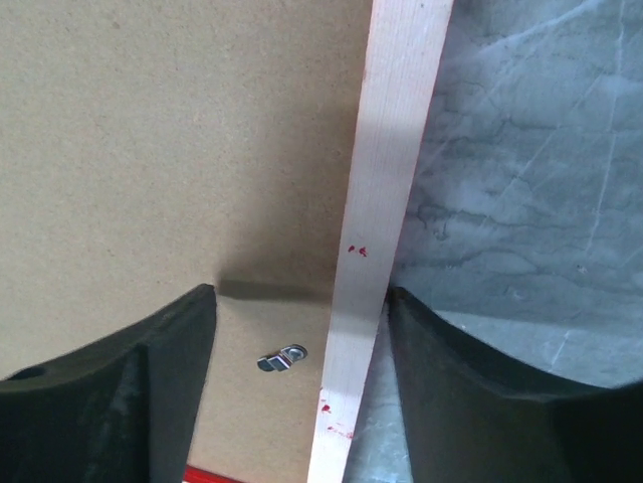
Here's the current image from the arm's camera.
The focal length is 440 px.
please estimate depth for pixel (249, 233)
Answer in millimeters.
About 151 mm
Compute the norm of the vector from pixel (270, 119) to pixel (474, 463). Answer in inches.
About 3.9 in
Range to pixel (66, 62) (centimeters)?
About 13.0 cm
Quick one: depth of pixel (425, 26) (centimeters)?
About 9.6 cm
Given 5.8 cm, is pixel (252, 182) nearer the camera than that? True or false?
False
